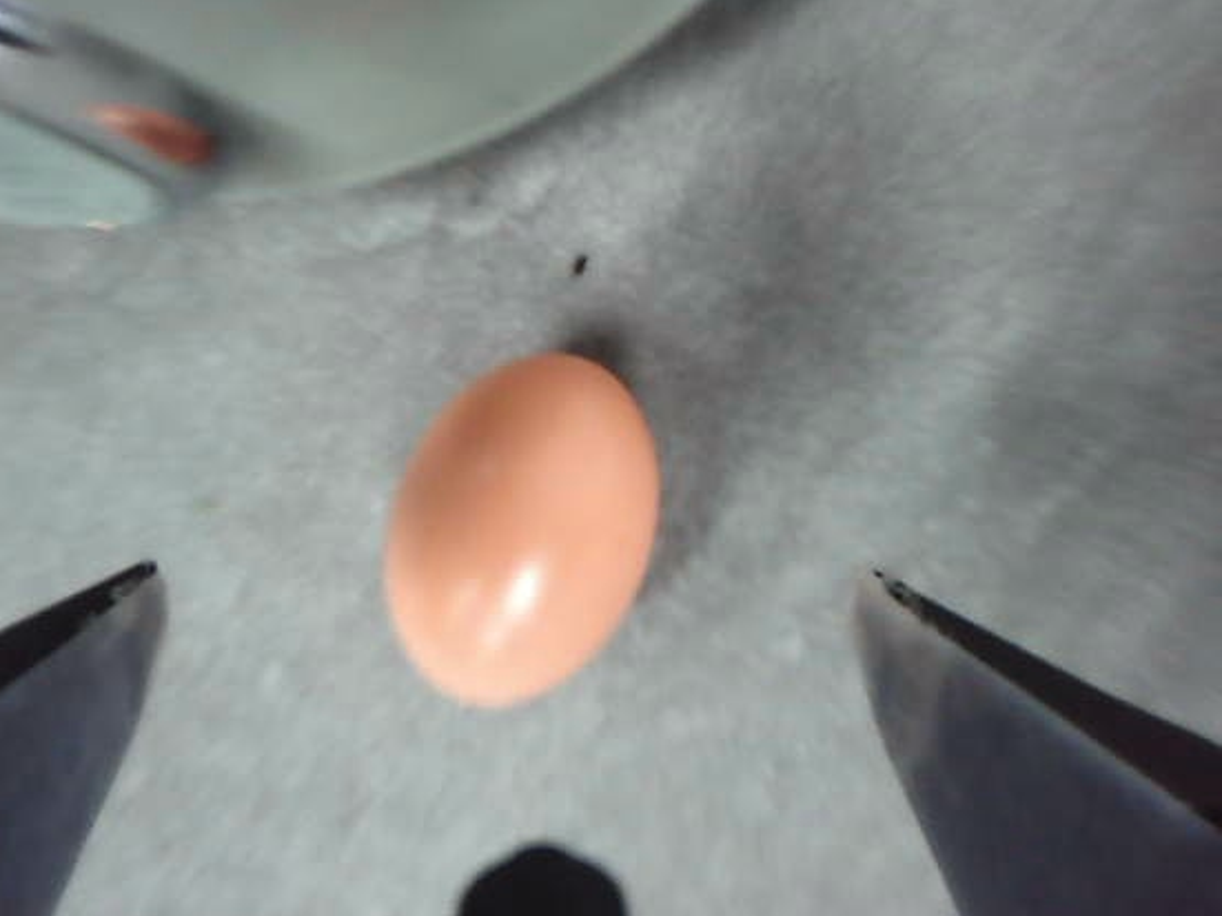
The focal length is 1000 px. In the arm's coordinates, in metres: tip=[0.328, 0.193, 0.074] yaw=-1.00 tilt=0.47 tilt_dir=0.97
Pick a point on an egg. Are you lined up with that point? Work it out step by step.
Egg: pixel (526, 526)
Spot straight below the gripper: (547, 578)
Gap right in the image ~ -0.002 m
Gap up in the image ~ 0.007 m
Image right, in the arm's axes = (cos(yaw), sin(yaw)) = (cos(-1.00), sin(-1.00)) = (0.540, -0.841)
Image up, in the arm's axes = (-sin(yaw), cos(yaw)) = (0.841, 0.540)
Move = gap right * image right + gap up * image up = -0.002 * (0.540, -0.841) + 0.007 * (0.841, 0.540) = (0.005, 0.005) m
Goal = tip + move = (0.328, 0.193) + (0.005, 0.005) = (0.333, 0.198) m
Distance to move = sqrt(0.005**2 + 0.005**2) = 0.007 m
Lined up (within 0.02 m)? 0.007 < 0.02, so yes
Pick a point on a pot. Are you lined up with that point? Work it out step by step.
Pot: pixel (469, 5)
Spot straight below the gripper: (547, 578)
Gap right in the image ~ -0.001 m
Gap up in the image ~ 0.066 m
Image right, in the arm's axes = (cos(yaw), sin(yaw)) = (cos(-1.00), sin(-1.00)) = (0.540, -0.841)
Image up, in the arm's axes = (-sin(yaw), cos(yaw)) = (0.841, 0.540)
Move = gap right * image right + gap up * image up = -0.001 * (0.540, -0.841) + 0.066 * (0.841, 0.540) = (0.055, 0.036) m
Goal = tip + move = (0.328, 0.193) + (0.055, 0.036) = (0.383, 0.229) m
Distance to move = sqrt(0.055**2 + 0.036**2) = 0.066 m
Lined up (within 0.02 m)? 0.066 >= 0.02, so no
